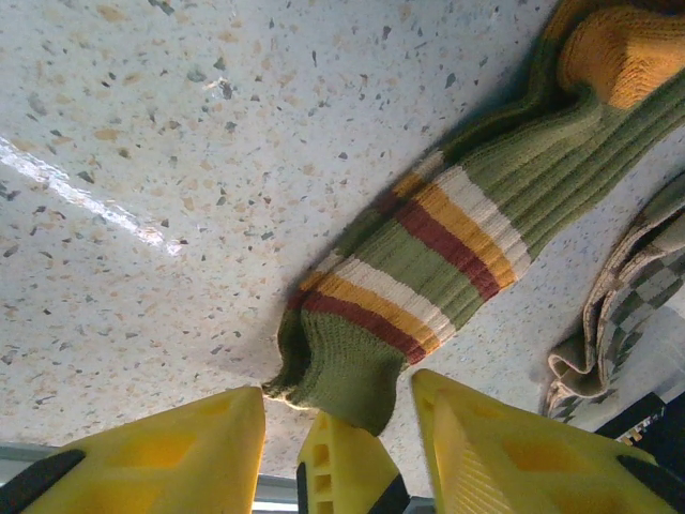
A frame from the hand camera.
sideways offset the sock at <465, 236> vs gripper 0.043 m to the right
